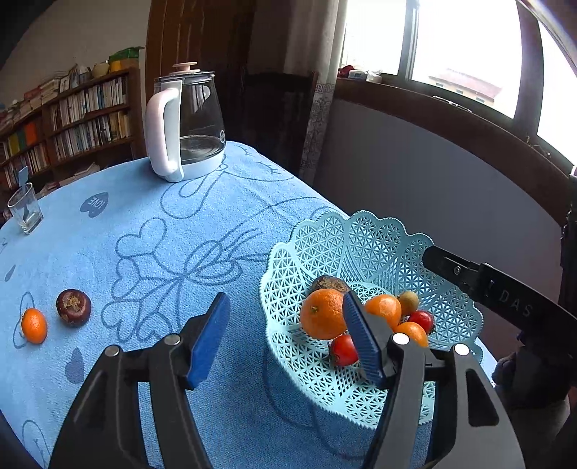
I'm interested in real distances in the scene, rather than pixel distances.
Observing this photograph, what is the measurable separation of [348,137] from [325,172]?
25.1 cm

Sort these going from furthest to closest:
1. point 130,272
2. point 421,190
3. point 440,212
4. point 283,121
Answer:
point 283,121
point 421,190
point 440,212
point 130,272

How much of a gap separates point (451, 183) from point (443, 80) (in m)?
0.448

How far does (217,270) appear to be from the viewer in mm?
221

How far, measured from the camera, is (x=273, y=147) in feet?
3.743

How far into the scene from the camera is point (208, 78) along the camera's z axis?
0.922 feet

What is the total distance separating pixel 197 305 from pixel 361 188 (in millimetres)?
863

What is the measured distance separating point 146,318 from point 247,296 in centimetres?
10.2

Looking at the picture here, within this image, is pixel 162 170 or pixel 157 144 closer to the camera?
pixel 157 144

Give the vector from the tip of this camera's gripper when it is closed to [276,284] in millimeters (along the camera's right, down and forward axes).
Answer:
(-7, 2, 44)

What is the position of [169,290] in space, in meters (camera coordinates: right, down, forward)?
(-0.115, 0.052, 0.193)

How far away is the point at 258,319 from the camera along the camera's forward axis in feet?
0.617

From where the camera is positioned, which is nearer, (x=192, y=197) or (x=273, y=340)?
(x=273, y=340)

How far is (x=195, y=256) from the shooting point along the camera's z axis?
229mm

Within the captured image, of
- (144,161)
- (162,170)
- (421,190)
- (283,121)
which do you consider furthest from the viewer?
(283,121)

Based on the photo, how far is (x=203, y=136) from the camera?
333 millimetres

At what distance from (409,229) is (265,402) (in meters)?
0.758

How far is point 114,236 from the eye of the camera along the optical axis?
8.95 inches

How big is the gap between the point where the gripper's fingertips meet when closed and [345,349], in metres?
0.070

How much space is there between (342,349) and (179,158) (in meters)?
0.342

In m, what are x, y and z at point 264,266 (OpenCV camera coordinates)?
(-0.024, 0.030, 0.235)

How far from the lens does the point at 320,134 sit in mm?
983

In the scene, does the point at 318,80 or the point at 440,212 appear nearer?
the point at 440,212

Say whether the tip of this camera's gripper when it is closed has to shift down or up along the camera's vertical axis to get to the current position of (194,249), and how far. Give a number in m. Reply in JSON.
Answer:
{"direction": "up", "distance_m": 0.022}

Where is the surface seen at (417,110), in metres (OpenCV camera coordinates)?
(0.432, -0.419, 0.547)

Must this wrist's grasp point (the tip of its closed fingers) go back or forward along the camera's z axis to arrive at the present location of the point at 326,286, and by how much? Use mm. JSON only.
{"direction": "forward", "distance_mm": 63}

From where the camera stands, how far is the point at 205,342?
0.249 feet
